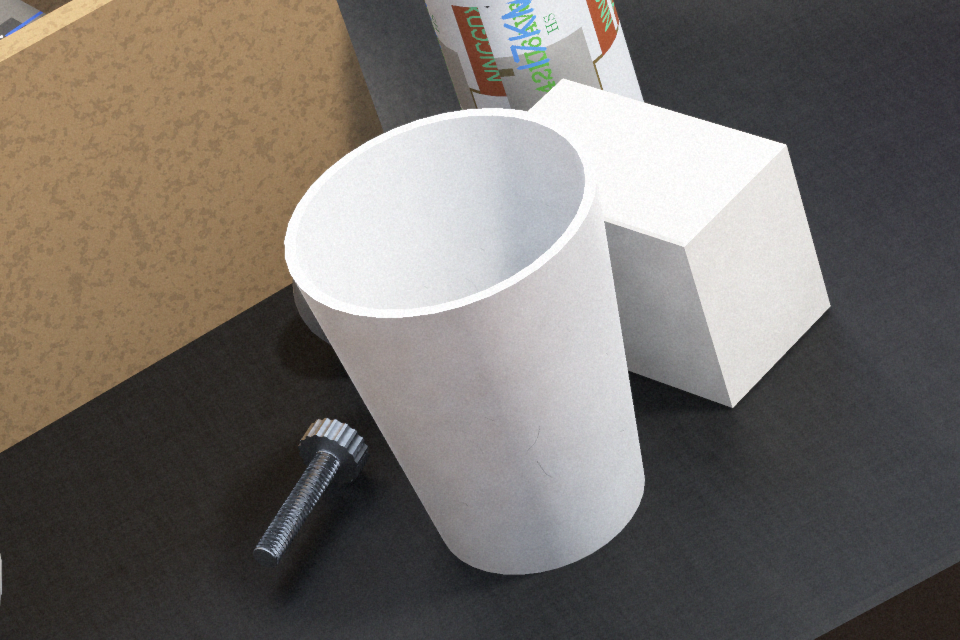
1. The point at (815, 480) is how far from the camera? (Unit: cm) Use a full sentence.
As far as I can tell, the point at (815, 480) is 99.9 centimeters from the camera.
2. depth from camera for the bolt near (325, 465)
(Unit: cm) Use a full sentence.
The bolt near (325, 465) lies at roughly 104.0 centimeters from the camera.
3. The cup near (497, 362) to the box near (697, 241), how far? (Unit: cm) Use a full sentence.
The distance from the cup near (497, 362) to the box near (697, 241) is 8.4 centimeters.
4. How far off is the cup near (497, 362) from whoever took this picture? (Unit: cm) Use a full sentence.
In this image, the depth of the cup near (497, 362) is roughly 94.2 centimeters.
